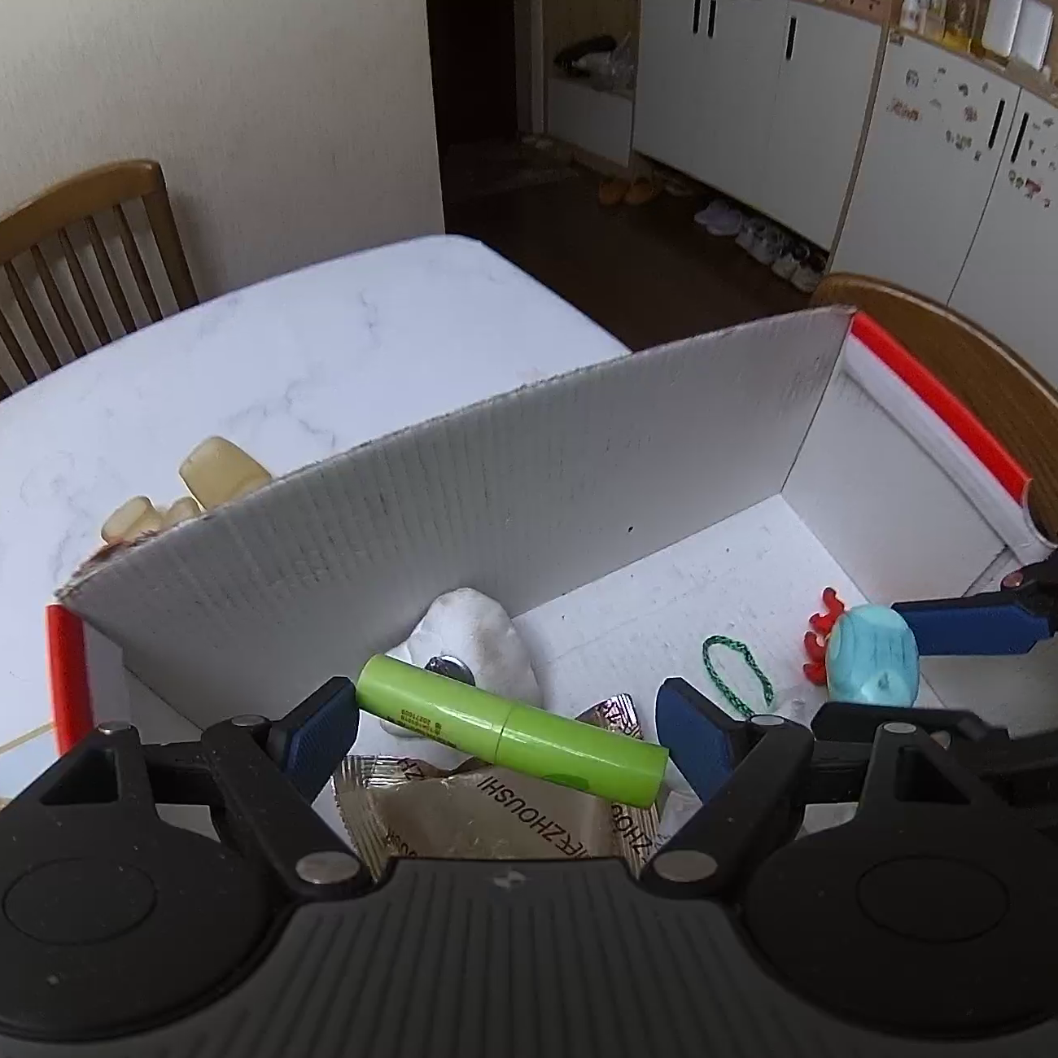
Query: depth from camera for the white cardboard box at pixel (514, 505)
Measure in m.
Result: About 0.189 m.
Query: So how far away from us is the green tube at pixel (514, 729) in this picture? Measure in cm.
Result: It's 13.6 cm away.
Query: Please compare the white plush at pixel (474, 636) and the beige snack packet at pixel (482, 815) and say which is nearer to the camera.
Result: The beige snack packet is nearer the lens.
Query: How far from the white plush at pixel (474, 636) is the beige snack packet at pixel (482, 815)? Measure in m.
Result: 0.057 m
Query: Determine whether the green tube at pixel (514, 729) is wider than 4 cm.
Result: No
